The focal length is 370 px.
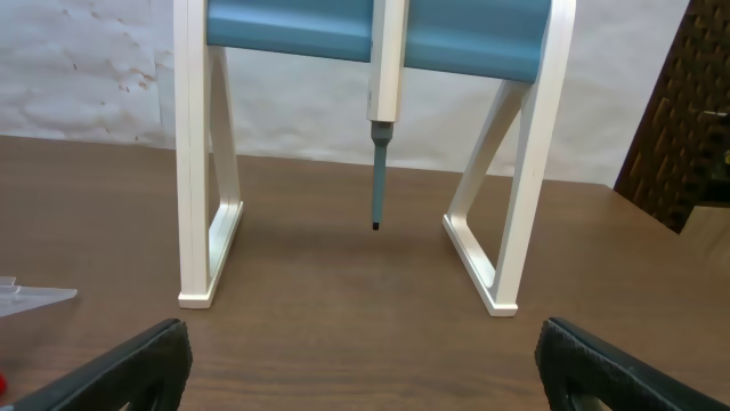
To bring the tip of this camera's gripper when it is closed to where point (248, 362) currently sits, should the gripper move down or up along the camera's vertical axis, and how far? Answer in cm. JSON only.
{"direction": "down", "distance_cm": 8.8}

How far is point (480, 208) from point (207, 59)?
16.52 inches

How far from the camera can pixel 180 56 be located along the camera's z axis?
0.264m

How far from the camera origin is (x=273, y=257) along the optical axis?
1.311 feet

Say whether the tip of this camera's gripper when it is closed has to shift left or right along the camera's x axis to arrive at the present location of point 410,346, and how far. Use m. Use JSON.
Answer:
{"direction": "right", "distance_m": 0.040}

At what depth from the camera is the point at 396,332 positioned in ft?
1.083

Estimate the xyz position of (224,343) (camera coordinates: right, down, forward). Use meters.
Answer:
(-0.111, 0.108, 0.299)

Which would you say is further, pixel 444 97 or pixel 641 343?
pixel 444 97

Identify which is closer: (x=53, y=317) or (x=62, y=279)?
(x=53, y=317)

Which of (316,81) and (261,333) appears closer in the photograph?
(261,333)

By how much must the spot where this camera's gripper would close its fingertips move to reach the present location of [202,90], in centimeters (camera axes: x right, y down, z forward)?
(-11.8, -11.7, 17.3)

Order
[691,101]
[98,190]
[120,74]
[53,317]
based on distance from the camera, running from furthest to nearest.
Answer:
[691,101] → [120,74] → [98,190] → [53,317]

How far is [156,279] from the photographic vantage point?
0.349m

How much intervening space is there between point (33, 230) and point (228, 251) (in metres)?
0.201

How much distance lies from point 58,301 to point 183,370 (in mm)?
303

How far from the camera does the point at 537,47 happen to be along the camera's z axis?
0.290 m

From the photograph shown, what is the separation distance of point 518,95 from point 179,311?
13.86 inches

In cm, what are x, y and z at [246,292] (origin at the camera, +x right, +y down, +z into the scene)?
(-10.9, 7.9, 35.0)

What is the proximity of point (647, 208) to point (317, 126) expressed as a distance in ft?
2.661

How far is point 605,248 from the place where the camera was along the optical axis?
0.501 metres

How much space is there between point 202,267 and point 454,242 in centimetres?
28.5

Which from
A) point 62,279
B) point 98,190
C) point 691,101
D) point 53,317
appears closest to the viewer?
point 53,317

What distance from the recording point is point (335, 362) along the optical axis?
29.7 centimetres

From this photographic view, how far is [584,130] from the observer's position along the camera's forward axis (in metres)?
0.671

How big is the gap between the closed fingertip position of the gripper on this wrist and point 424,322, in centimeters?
26.3

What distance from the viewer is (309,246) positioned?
0.424m

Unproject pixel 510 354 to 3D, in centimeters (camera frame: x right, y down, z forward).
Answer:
(12.9, 12.7, 32.4)
